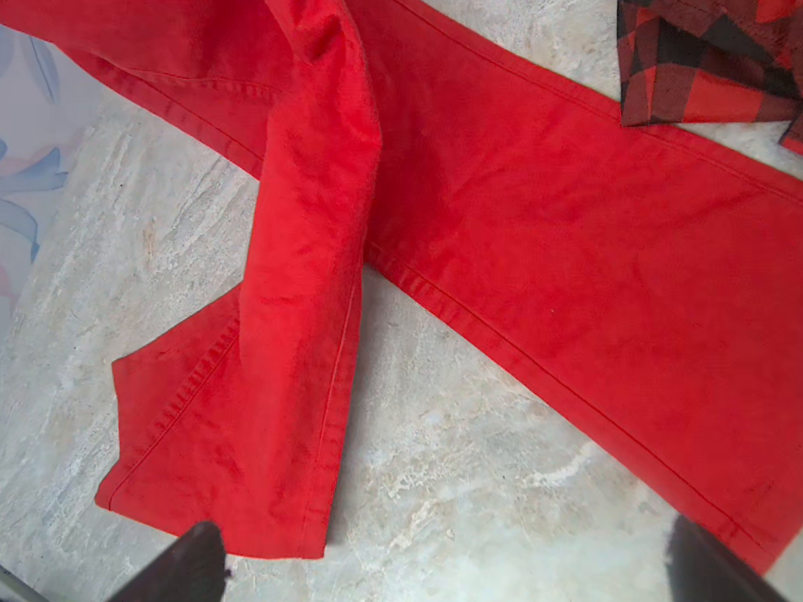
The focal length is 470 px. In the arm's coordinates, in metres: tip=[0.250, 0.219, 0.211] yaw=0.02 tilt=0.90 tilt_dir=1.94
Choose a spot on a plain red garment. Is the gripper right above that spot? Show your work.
Plain red garment: at (704, 306)
Where the gripper would land: (587, 494)
Error right in the image: about 0.075 m
Error up in the image: about 0.092 m
Image right, in the arm's axes = (cos(yaw), sin(yaw)) = (cos(0.02), sin(0.02)) = (1.000, 0.020)
Image up, in the arm's axes = (-sin(yaw), cos(yaw)) = (-0.020, 1.000)
Move = error right * image right + error up * image up = 0.075 * (1.000, 0.020) + 0.092 * (-0.020, 1.000) = (0.073, 0.093) m
Target = tip + move = (0.250, 0.219) + (0.073, 0.093) = (0.323, 0.312) m
Length of the move = sqrt(0.073^2 + 0.093^2) = 0.118 m
Lined up (within 0.02 m)? 0.118 >= 0.02, so no
